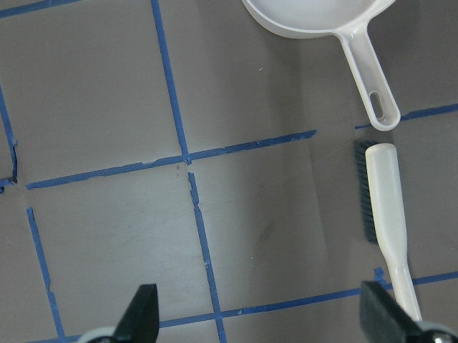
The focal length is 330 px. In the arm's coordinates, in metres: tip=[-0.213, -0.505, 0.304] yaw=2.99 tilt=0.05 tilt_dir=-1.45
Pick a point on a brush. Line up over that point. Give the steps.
Brush: pixel (382, 201)
Spot straight below the gripper: (244, 198)
Error right in the image ≈ 0.170 m
Error up in the image ≈ 0.003 m
Image right, in the arm's axes = (cos(yaw), sin(yaw)) = (cos(2.99), sin(2.99)) = (-0.989, 0.151)
Image up, in the arm's axes = (-sin(yaw), cos(yaw)) = (-0.151, -0.989)
Move = error right × image right + error up × image up = 0.170 × (-0.989, 0.151) + 0.003 × (-0.151, -0.989) = (-0.169, 0.023) m
Goal = tip + move = (-0.213, -0.505) + (-0.169, 0.023) = (-0.382, -0.482) m
Distance to move = √((-0.169)² + 0.023²) = 0.171 m
Already lined up (within 0.02 m)? 0.171 ≥ 0.02, so no
